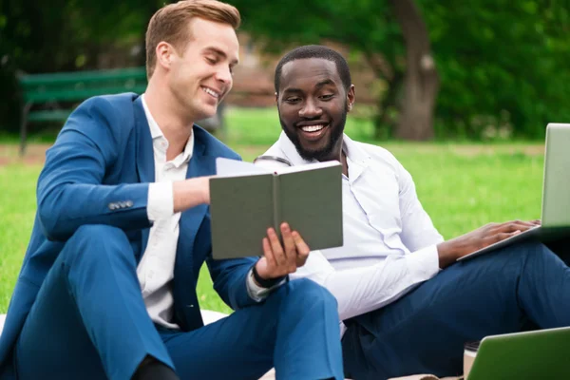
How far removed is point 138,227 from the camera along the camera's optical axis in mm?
3732

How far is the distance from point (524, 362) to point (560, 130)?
0.69 m

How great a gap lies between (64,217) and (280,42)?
834 inches

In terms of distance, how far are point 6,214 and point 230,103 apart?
1722 centimetres

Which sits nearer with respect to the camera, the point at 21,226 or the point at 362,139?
the point at 21,226

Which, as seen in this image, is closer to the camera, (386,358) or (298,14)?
(386,358)

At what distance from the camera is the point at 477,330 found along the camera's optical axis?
441 cm

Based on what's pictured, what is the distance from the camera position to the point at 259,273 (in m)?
3.93

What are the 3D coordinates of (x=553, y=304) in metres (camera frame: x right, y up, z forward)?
(0.79, -0.34, 4.11)

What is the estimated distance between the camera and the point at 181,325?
4.28 meters

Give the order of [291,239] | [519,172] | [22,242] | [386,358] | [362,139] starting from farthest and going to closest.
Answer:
[362,139], [519,172], [22,242], [386,358], [291,239]

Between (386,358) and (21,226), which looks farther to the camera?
(21,226)

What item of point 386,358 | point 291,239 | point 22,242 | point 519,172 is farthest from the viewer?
point 519,172

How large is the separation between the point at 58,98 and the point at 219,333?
13.4m

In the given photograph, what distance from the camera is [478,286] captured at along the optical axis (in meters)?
4.33

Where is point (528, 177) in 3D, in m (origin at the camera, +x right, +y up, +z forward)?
(2.49, 0.13, 14.23)

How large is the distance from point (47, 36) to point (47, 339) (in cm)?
1954

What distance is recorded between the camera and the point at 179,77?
4.21 m

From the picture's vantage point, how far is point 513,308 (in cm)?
433

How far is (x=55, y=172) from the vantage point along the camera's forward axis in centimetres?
379

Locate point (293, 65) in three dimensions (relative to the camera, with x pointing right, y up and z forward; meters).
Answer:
(0.03, 0.43, 4.83)

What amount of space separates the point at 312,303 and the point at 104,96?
36.9 inches

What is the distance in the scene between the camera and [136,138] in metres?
4.15
